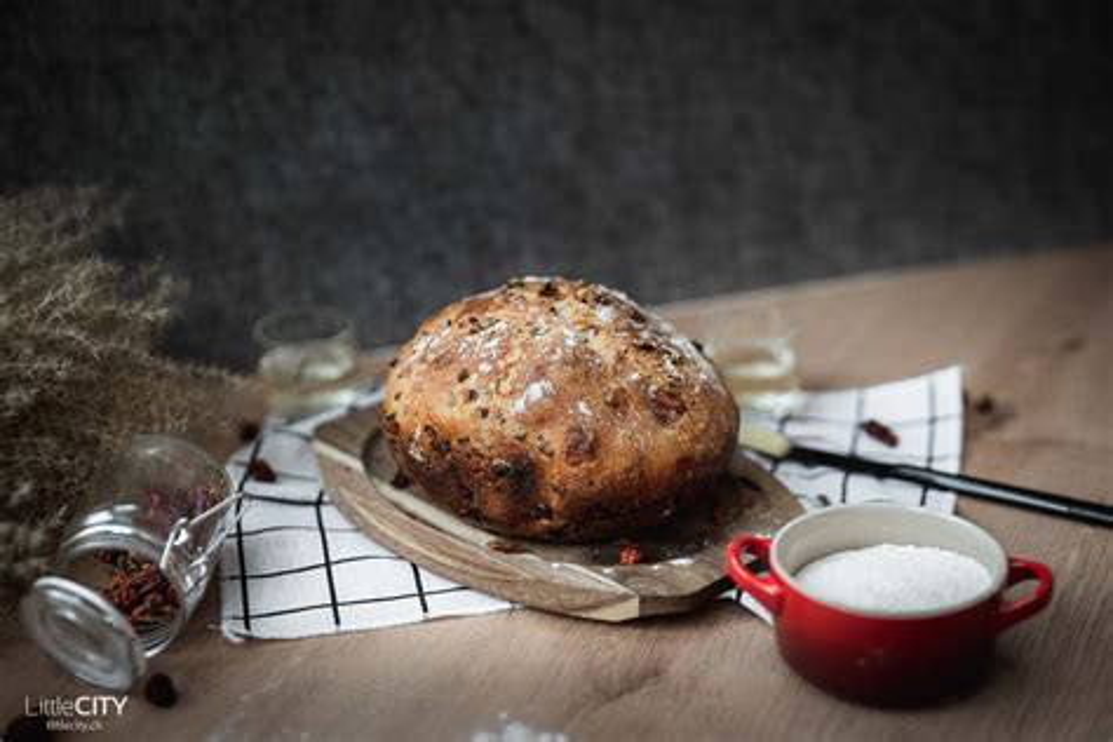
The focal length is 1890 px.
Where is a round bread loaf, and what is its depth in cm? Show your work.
Location: (555, 414)
Opposite edges: (386, 390), (733, 433)
Size in pixels = √((733 - 386)² + (433 - 390)²) = 350 px
Actual size ≈ 18.8 cm
Distance from the camera = focal length · actual size / size in pixels = 1890 · 18.8 / 350 = 101.5 cm
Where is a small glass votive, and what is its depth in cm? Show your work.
Location: (757, 360)
Opposite edges: (729, 320), (790, 412)
Size in pixels = √((790 - 729)² + (412 - 320)²) = 110 px
Actual size ≈ 7.4 cm
Distance from the camera = focal length · actual size / size in pixels = 1890 · 7.4 / 110 = 127.1 cm
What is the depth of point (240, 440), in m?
1.220
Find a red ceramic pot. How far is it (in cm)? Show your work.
Location: (877, 632)
Opposite edges: (729, 574), (1039, 611)
Size in pixels = √((1039 - 729)² + (611 - 574)²) = 312 px
Actual size ≈ 14.9 cm
Distance from the camera = focal length · actual size / size in pixels = 1890 · 14.9 / 312 = 90.3 cm
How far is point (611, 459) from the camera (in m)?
0.993
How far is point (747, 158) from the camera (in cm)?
149.6
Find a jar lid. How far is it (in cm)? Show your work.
Location: (83, 632)
Opposite edges: (31, 590), (137, 677)
Size in pixels = √((137 - 31)² + (677 - 590)²) = 137 px
Actual size ≈ 6.6 cm
Distance from the camera = focal length · actual size / size in pixels = 1890 · 6.6 / 137 = 91.1 cm
